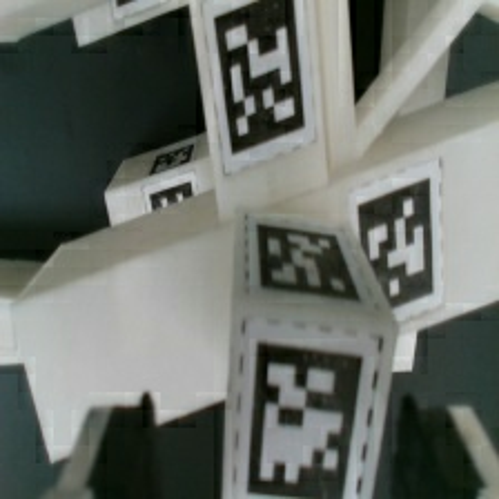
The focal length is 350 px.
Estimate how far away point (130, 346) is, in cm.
10.5
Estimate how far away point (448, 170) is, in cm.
10.0
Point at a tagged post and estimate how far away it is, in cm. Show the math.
Location: (301, 335)
Edges: (231, 355), (389, 366)
Size in the image = √((389 - 231)² + (366 - 355)²) = 158 px
Actual size ≈ 3.2 cm
Depth = focal length · actual size / size in the image = 350 · 3.2 / 158 = 7.1 cm
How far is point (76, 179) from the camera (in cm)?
19.6
